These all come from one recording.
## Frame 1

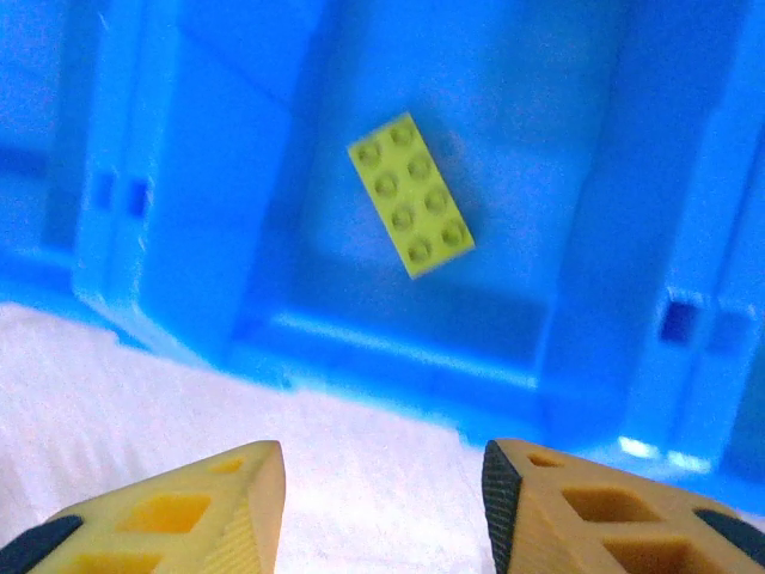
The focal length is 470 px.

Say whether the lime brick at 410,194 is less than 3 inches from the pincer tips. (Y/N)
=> N
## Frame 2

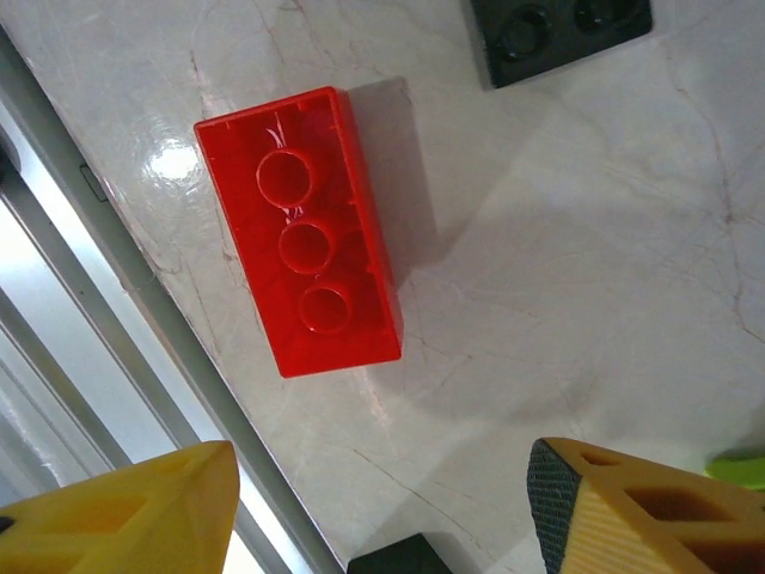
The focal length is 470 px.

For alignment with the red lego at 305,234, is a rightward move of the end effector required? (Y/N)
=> N
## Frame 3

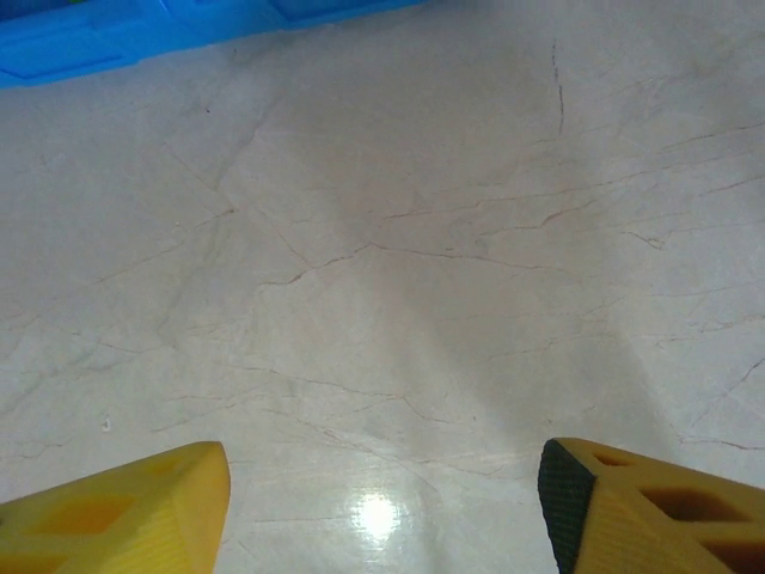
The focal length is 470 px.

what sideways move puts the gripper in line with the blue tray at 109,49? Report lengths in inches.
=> It's 5.3 inches to the left.
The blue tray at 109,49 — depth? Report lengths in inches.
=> That's 9.1 inches.
